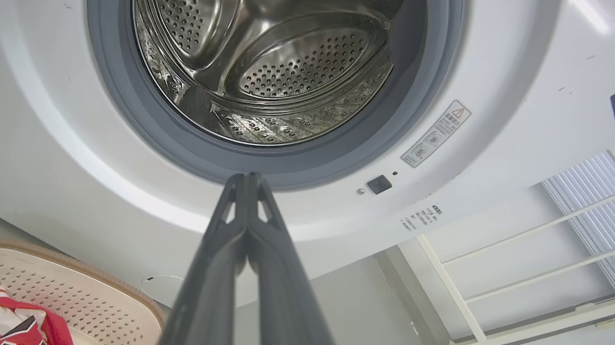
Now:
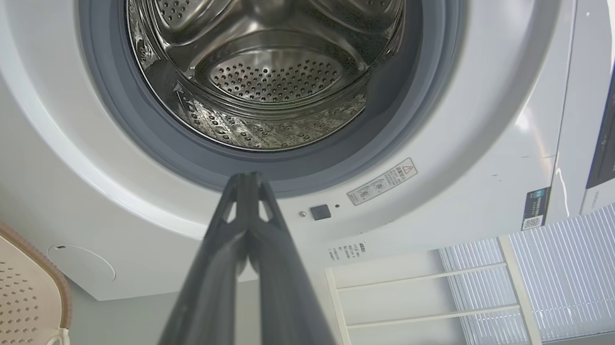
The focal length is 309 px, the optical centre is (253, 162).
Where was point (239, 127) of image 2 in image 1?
[281, 126]
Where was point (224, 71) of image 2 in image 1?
[251, 77]
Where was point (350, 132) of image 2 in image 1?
[384, 94]
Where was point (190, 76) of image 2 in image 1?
[222, 93]
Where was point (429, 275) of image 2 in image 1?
[546, 223]
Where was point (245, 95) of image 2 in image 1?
[279, 93]
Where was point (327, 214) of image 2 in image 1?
[387, 184]
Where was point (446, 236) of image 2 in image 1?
[531, 172]
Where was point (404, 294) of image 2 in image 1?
[522, 252]
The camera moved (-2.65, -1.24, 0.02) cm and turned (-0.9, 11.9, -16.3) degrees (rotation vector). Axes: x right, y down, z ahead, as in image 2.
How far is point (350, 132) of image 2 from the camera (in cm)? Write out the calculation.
Same point in image 1: (384, 94)
Lens distortion: small
Corrected for the turn = (384, 94) rotated by (0.9, -11.9, 16.3) degrees = (328, 122)
Disparity in x = 328 - 350 = -22 px
Pixels from centre = 328 - 253 = 75 px
Depth = (focal length * move right - pixels from centre * move ahead) / disparity = (309 * (-2.65) - 75 * 0.02) / (-22) = (-818.85 - 1.5) / (-22) = -820.35 / (-22) = 37.3 cm
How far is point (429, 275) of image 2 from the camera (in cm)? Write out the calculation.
Same point in image 1: (546, 223)
Lens distortion: too large to triangulate
Depth by eye ~ 190.0 cm
